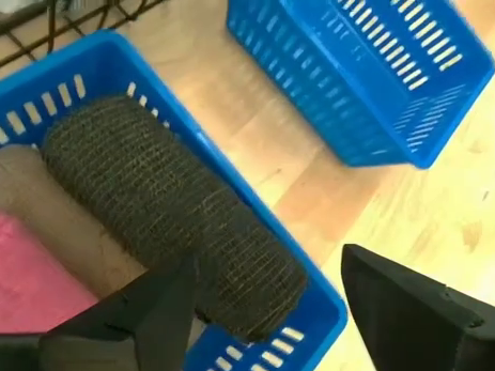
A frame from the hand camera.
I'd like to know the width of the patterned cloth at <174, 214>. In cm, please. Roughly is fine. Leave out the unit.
4

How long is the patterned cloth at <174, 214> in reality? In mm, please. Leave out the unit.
107

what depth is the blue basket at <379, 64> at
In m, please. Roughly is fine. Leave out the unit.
0.25

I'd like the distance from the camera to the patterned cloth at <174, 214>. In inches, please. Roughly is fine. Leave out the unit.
5

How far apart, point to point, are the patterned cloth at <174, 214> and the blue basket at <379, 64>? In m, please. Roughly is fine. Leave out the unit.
0.21

